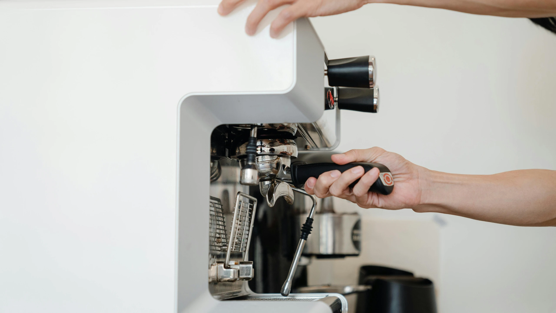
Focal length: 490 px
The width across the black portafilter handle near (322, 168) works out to 2.7 centimetres.
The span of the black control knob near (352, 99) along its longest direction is 6.9 centimetres.
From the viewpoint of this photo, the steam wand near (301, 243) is 65.0 centimetres away.
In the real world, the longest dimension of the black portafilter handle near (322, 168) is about 12.3 centimetres.
